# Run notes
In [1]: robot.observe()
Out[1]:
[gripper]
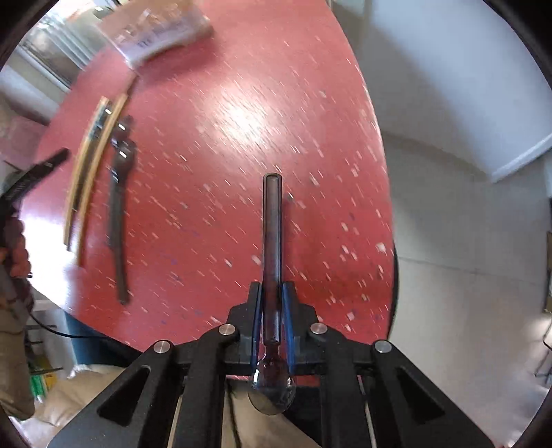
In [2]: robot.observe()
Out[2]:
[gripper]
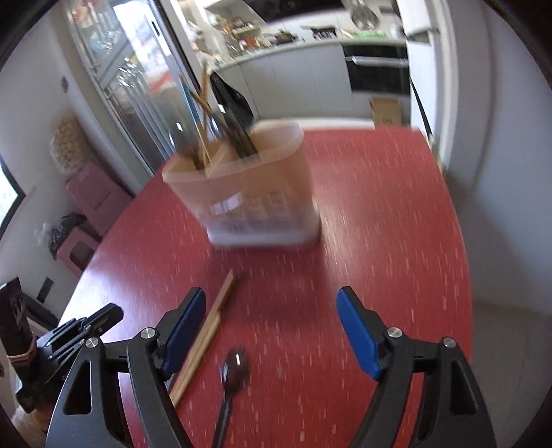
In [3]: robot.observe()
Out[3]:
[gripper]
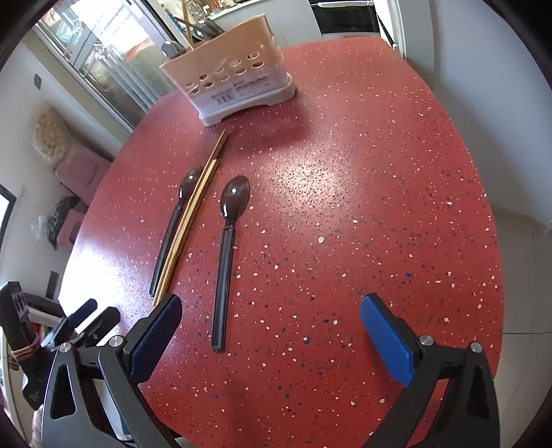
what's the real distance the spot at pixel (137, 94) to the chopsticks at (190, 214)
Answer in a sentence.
The chopsticks at (190, 214) lies at a distance from the spot at pixel (137, 94) of about 917 mm.
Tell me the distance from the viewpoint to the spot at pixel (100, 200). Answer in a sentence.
The distance between the lens and the spot at pixel (100, 200) is 388 mm.
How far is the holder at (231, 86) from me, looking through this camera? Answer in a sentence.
Measured from the camera, the holder at (231, 86) is 230 mm away.
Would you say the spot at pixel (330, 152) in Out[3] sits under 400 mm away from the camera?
Yes
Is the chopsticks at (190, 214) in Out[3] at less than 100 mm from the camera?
No
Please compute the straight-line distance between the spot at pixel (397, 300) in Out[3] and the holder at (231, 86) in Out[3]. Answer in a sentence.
From the spot at pixel (397, 300) in Out[3] to the holder at (231, 86) in Out[3] it is 300 mm.
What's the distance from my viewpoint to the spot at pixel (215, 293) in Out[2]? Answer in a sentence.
Measured from the camera, the spot at pixel (215, 293) in Out[2] is 255 mm away.
